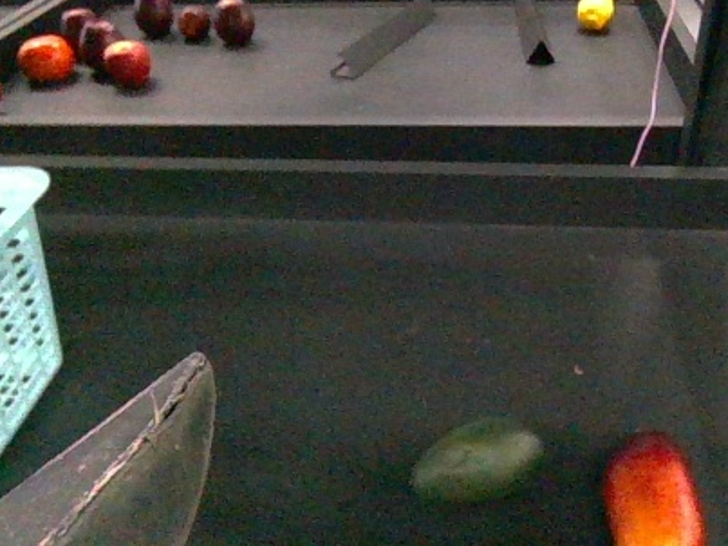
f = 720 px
I'm about to grab the apple at (127, 56). How wide is it? Give it in m. Number only.
0.075
closer one? the lemon at (597, 8) / the oval fruit at (649, 490)
oval fruit
Please tell me the depth of the apple at (127, 56) as seen from the camera. Give it in m. Number only.
1.185
